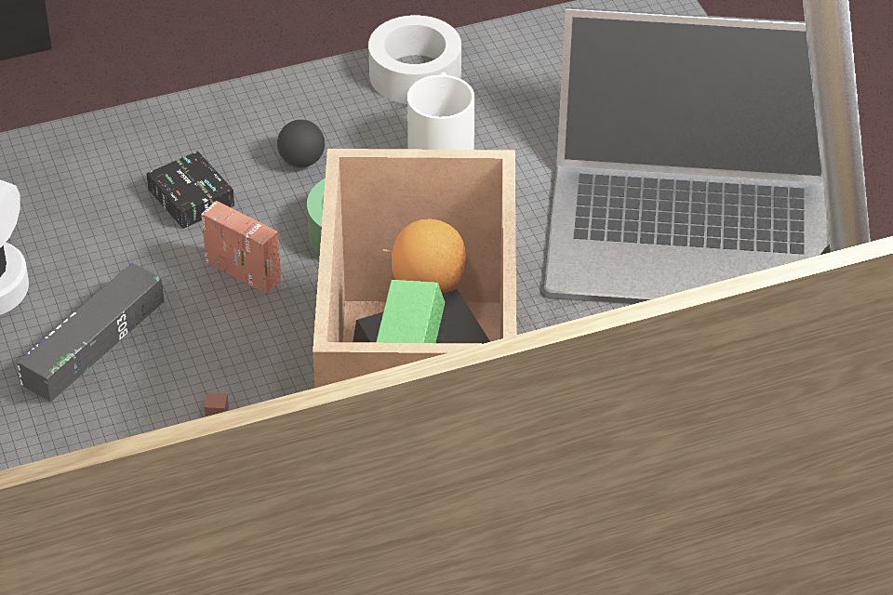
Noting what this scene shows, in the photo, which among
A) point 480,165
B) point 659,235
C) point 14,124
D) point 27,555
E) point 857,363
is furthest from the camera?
point 14,124

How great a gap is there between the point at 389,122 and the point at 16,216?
50.5cm

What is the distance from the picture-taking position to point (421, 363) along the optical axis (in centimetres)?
215.8

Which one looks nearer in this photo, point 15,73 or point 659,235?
point 659,235

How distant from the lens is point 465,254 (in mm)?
2753

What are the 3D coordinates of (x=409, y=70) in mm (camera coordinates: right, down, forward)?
(-44, -275, 3023)

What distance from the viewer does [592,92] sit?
2.910 m

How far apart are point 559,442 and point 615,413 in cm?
5.8

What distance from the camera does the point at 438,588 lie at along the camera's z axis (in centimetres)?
235.8

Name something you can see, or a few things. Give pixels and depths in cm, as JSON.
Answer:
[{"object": "cube", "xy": [216, 403], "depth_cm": 267.1}, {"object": "ball", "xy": [300, 143], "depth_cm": 292.9}]

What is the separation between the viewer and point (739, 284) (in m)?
2.227

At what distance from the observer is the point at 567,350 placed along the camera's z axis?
2189 millimetres

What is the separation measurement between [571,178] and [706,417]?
671 mm

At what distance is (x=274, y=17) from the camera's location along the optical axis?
4.648 metres

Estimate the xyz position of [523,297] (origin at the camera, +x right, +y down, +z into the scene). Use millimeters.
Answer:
(86, 1, 2814)

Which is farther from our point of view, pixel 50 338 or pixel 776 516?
pixel 50 338

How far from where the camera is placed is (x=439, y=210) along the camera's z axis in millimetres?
2707

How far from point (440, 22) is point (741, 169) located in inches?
16.93
